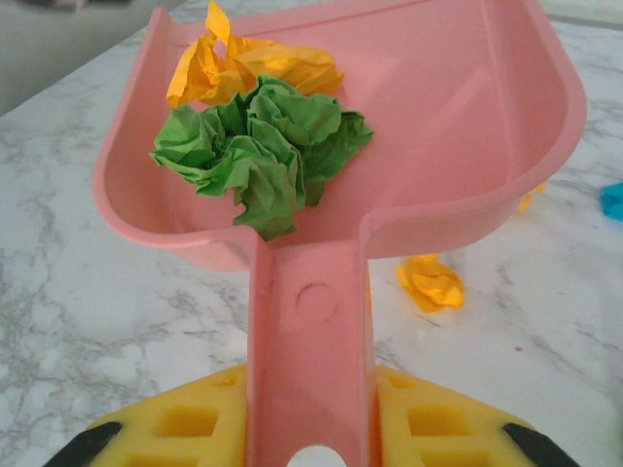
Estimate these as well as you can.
[request] Could you estimate how far the dustpan at pixel x=467, y=117 is from the camera? Roughly is fine. Reply in plain English.
[reply] The dustpan at pixel x=467, y=117 lies at roughly 13 centimeters from the camera.
[request] Could you estimate how far the point at x=604, y=236 is from the camera? Roughly is fine. Reply in plain English.
[reply] The point at x=604, y=236 lies at roughly 27 centimeters from the camera.
[request] Could you estimate how far the point at x=609, y=345 is from the camera? Roughly is fine. Reply in plain English.
[reply] The point at x=609, y=345 lies at roughly 23 centimeters from the camera.
[request] Could you estimate how far the point at x=554, y=182 is from the camera? Roughly is fine. Reply in plain English.
[reply] The point at x=554, y=182 lies at roughly 30 centimeters from the camera.
[request] Could you estimate how far the point at x=495, y=17 is from the camera? Roughly is fine. Reply in plain English.
[reply] The point at x=495, y=17 lies at roughly 13 centimeters from the camera.
[request] Could you estimate how far the point at x=437, y=274 is from the camera? Roughly is fine. Reply in plain English.
[reply] The point at x=437, y=274 lies at roughly 25 centimeters from the camera.
[request] The point at x=275, y=147 is how far from the camera? Roughly is fine. Reply in plain English.
[reply] In camera coordinates, the point at x=275, y=147 has a depth of 11 centimeters.
